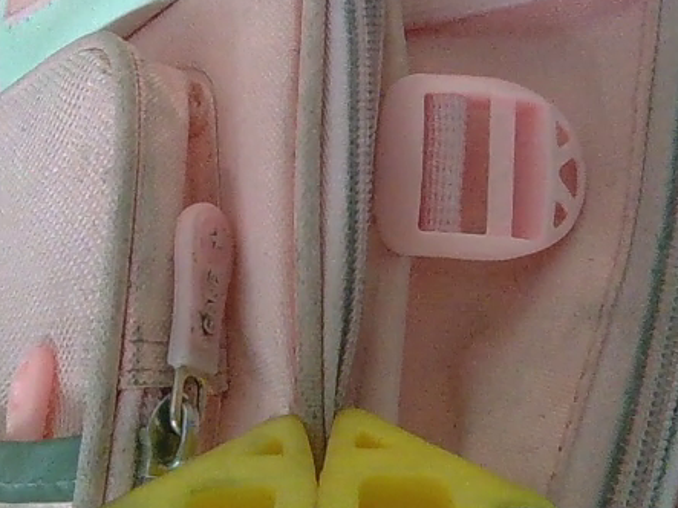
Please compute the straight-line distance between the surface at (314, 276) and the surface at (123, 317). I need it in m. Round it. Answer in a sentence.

It comes to 0.04 m.

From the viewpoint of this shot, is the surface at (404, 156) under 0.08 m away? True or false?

false

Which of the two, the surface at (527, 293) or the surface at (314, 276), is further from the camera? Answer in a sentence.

I think the surface at (527, 293).

